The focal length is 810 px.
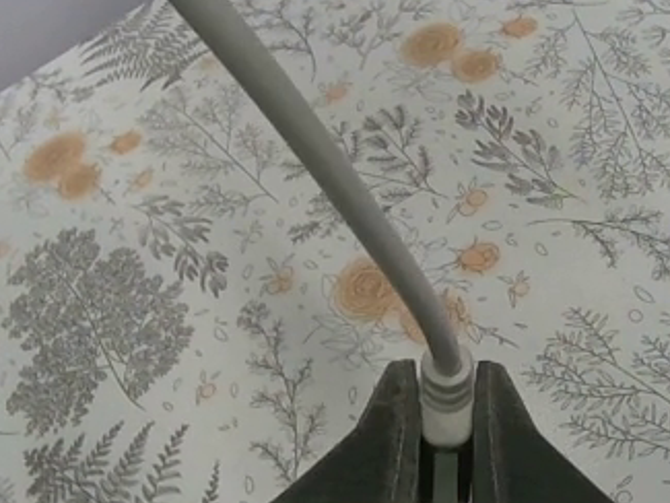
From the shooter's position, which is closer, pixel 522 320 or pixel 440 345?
pixel 440 345

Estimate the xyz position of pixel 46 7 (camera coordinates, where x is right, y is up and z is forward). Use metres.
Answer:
(-0.222, 0.190, 0.677)

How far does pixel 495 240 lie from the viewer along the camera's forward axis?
0.394 meters

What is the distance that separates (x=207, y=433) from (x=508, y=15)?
1.002 feet

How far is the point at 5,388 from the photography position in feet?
1.504

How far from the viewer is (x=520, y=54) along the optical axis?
471 mm

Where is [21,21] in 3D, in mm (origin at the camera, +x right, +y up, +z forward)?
(-240, 178, 676)

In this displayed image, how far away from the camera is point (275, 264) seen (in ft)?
1.441

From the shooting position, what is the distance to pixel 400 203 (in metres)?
0.433

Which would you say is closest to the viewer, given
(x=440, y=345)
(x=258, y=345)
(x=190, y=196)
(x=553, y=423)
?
(x=440, y=345)

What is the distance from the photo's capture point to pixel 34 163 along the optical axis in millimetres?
584

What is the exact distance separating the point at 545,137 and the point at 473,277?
3.72 inches

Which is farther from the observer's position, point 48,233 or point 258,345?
point 48,233

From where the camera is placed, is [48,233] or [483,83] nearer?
[483,83]

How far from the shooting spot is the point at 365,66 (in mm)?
516

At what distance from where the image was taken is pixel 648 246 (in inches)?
14.08

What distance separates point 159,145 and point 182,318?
0.149 metres

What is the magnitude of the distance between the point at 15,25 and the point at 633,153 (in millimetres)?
501

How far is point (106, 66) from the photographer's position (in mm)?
629

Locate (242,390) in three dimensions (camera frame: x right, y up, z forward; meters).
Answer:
(-0.043, -0.067, 0.397)

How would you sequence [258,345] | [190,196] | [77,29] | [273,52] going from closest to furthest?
[258,345] → [190,196] → [273,52] → [77,29]

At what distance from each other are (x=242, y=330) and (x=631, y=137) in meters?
0.222

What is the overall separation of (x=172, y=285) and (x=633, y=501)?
272 mm
